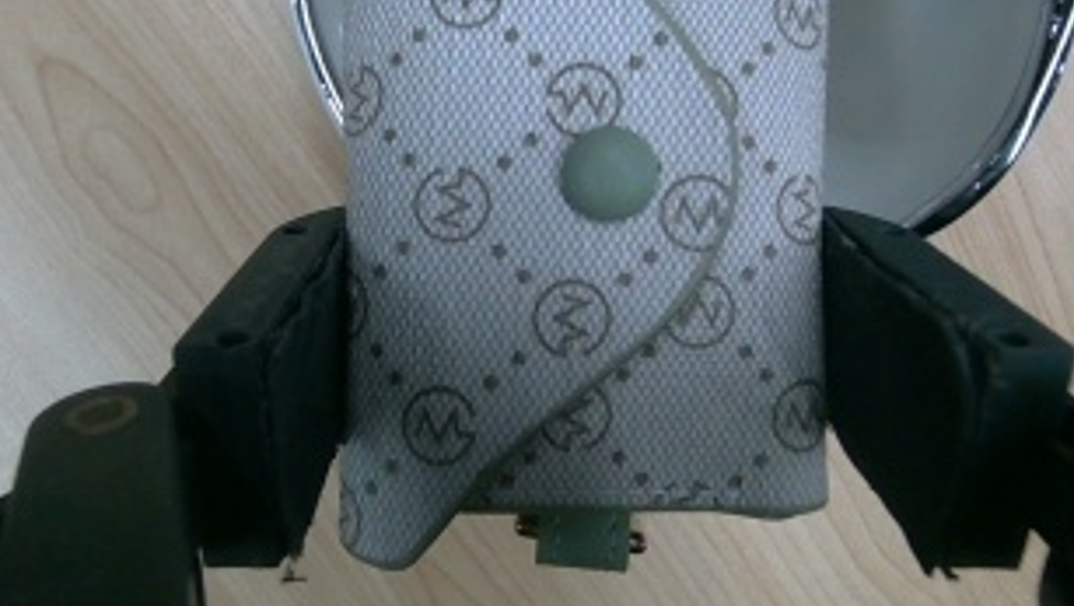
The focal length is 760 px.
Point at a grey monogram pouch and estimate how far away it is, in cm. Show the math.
Location: (585, 141)
Edges: (351, 178), (816, 178)
Apparent span = 816 - 351 = 465 px
Real span ~ 5.3 cm
Depth = focal length * real span / apparent span = 760 * 5.3 / 465 = 8.7 cm
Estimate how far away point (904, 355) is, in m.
0.075
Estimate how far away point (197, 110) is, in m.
0.195
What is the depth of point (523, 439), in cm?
8.5
